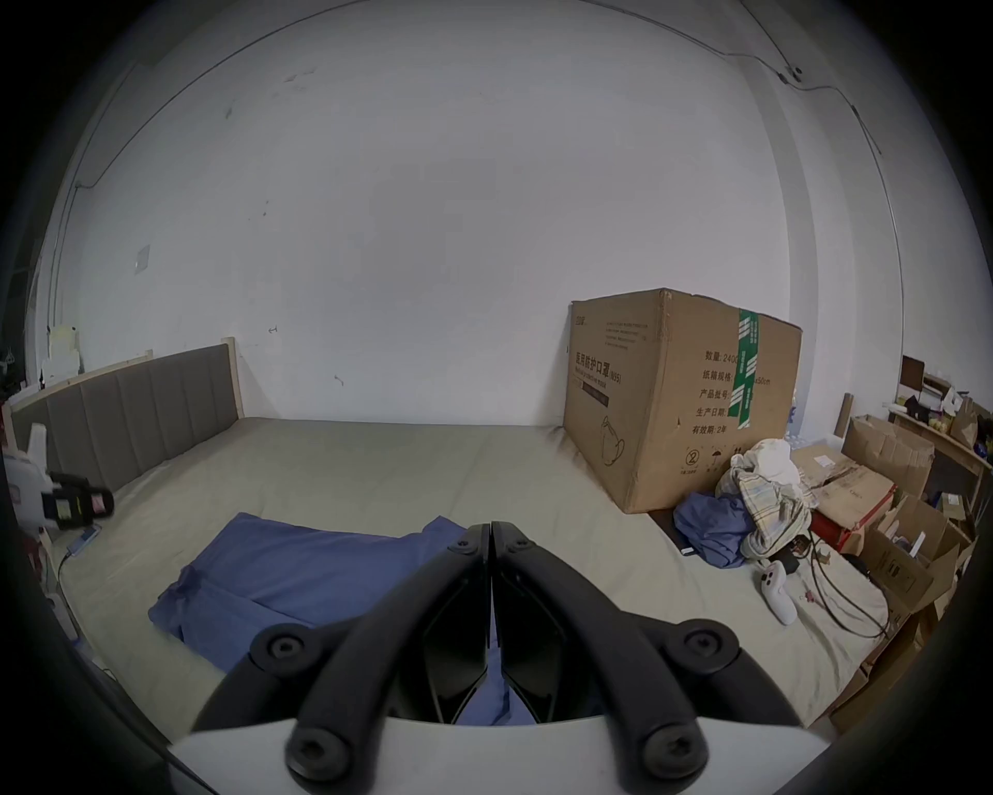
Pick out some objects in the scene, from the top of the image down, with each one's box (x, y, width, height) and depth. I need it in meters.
large cardboard box: [565, 289, 236, 224]; 0.529 m
blue cloth: [673, 493, 82, 75]; 0.442 m

